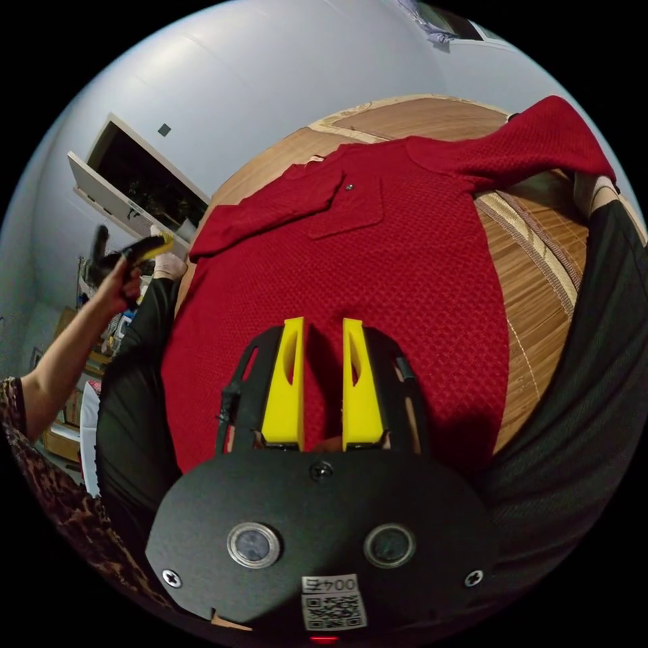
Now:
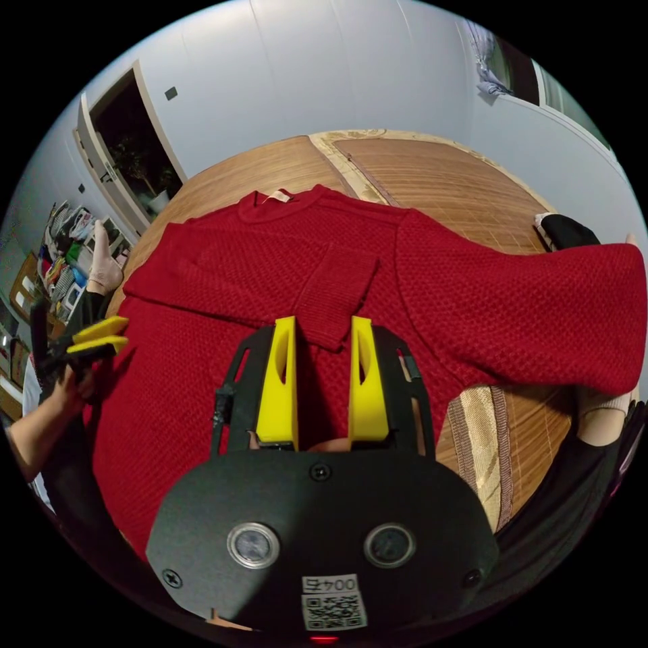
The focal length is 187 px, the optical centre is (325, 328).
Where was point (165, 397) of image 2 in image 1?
[268, 277]
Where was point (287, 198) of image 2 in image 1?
[321, 158]
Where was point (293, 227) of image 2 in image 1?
[337, 167]
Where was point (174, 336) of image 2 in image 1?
[267, 244]
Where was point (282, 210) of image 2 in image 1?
[321, 165]
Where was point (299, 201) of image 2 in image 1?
[331, 156]
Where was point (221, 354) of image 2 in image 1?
[315, 228]
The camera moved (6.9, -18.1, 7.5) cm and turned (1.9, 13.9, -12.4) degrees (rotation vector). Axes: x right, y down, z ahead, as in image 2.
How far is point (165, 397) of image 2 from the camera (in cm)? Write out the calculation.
Same point in image 1: (268, 277)
Lens distortion: too large to triangulate
Estimated depth ~ 17.5 cm
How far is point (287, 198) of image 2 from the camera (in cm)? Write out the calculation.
Same point in image 1: (321, 158)
Lens distortion: too large to triangulate
Estimated depth ~ 32.3 cm
